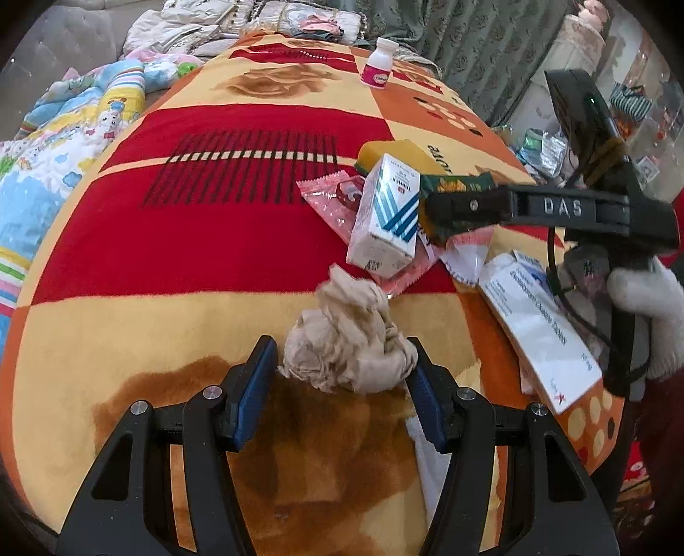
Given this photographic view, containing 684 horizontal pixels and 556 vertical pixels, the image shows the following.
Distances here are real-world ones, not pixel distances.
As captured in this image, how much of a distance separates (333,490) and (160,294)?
134mm

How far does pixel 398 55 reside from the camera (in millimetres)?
983

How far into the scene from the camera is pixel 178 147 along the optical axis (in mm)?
187

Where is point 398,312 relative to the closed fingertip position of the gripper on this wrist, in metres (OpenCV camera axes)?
(0.036, -0.015, 0.022)

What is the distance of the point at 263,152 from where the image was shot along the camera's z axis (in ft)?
0.67

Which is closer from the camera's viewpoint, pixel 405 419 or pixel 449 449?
pixel 449 449

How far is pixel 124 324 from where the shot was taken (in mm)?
106

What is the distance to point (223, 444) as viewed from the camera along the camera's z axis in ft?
0.21

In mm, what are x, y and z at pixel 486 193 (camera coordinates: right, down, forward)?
(78, -45, 118)

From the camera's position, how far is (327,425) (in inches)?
4.33

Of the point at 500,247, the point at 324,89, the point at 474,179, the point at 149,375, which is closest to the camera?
the point at 149,375

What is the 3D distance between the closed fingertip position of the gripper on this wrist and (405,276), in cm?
5.8

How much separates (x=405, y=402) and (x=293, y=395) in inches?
2.26

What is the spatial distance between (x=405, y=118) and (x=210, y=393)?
39.9cm

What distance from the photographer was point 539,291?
0.14 m

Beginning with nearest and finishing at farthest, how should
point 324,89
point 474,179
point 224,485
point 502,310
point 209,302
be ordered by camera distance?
1. point 224,485
2. point 209,302
3. point 502,310
4. point 474,179
5. point 324,89

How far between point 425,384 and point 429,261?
9.6 centimetres

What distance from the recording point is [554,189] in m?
0.09

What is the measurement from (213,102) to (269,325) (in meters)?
0.29

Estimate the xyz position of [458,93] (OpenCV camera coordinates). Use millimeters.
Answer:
(1007, -1565, 1639)

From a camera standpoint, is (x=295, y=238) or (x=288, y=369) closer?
(x=288, y=369)

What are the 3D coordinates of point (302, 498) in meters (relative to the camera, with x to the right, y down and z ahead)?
(-0.016, 0.098, 0.087)

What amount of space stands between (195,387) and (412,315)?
126 mm

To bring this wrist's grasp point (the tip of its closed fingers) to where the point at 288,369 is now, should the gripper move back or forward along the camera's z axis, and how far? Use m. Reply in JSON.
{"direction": "back", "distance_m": 0.024}

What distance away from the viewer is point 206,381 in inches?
4.19

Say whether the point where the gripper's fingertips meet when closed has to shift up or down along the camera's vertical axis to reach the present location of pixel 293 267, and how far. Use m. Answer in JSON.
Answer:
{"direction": "up", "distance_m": 0.042}
